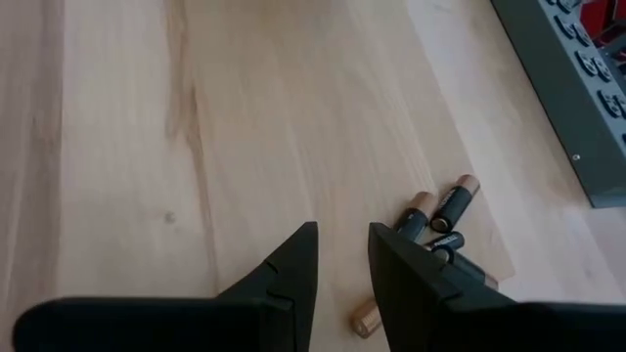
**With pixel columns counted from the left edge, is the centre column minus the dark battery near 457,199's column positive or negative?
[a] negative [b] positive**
[a]

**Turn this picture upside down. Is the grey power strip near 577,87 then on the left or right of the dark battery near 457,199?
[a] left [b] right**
[a]

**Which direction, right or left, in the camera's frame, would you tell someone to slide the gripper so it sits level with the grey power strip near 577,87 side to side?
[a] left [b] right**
[b]

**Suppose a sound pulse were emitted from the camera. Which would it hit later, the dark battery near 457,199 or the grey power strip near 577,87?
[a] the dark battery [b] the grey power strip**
[b]

